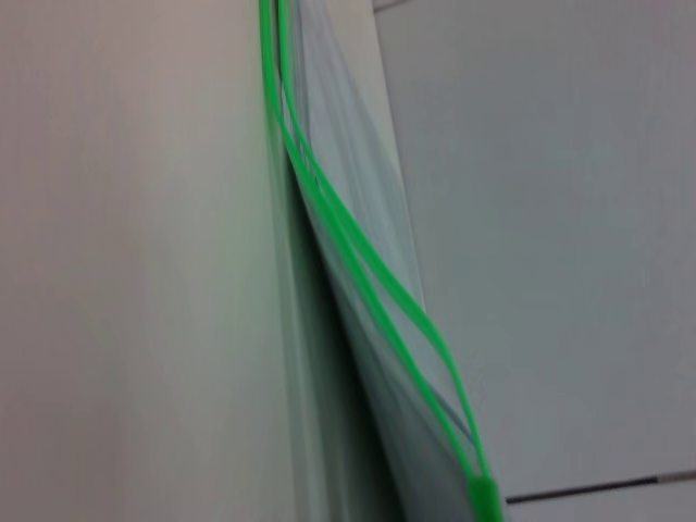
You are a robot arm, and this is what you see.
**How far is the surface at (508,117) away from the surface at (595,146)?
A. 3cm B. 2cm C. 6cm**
C

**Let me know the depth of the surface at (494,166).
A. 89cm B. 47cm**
B

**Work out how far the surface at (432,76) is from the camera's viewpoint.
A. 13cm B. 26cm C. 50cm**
C

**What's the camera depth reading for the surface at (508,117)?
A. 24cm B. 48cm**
B

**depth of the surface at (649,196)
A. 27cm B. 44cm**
B

